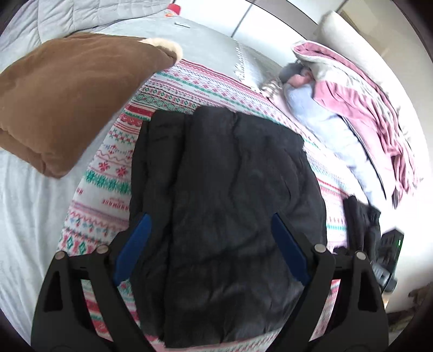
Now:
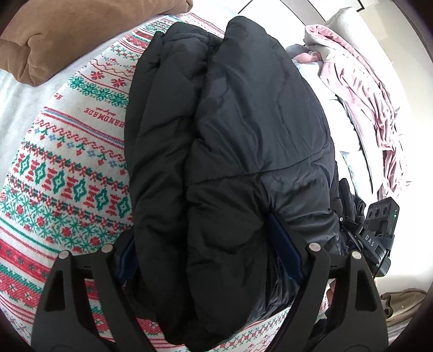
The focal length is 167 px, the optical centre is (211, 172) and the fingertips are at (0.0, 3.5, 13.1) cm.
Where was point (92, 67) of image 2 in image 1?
[98, 159]
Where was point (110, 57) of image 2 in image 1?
[111, 144]
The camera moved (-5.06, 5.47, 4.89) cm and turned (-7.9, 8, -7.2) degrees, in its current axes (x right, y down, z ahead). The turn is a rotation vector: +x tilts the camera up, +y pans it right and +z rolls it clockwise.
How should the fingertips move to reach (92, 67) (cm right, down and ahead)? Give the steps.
Same point in image 1: (98, 159)
Lens distortion: too large to triangulate
Depth ≈ 13.0 cm
Right of the camera ≈ -14.2 cm
Down from the camera ≈ -12.6 cm
Offset = (right, down, depth) − fingertips = (-14.2, -12.6, 13.0) − (0.0, 3.5, 13.1) = (-14.2, -16.1, -0.1) cm
Would the fingertips close on that exact spot? no
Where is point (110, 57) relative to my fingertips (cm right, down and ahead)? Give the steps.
Same point in image 1: (111, 144)
Lens distortion: too large to triangulate
Depth ≈ 14.9 cm
Right of the camera ≈ -13.2 cm
Down from the camera ≈ -15.0 cm
Offset = (right, down, depth) − fingertips = (-13.2, -15.0, 14.9) − (0.0, 3.5, 13.1) = (-13.2, -18.5, 1.8) cm
Would the fingertips close on that exact spot? no
